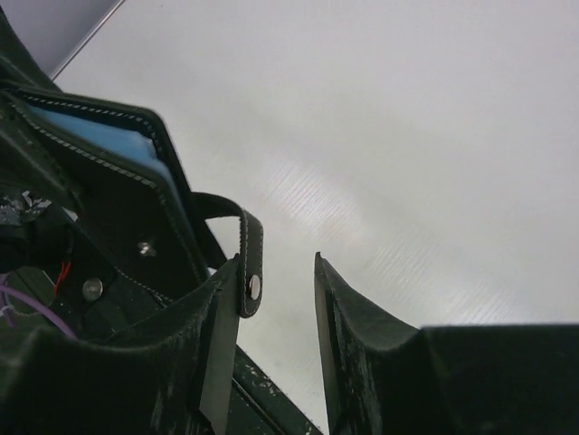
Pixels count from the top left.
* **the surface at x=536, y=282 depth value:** 0.356 metres
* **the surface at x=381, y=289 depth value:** 0.386 metres
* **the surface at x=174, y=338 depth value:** 0.069 metres
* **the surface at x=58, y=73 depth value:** 0.565 metres
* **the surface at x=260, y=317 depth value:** 0.407 metres
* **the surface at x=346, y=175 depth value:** 0.423 metres
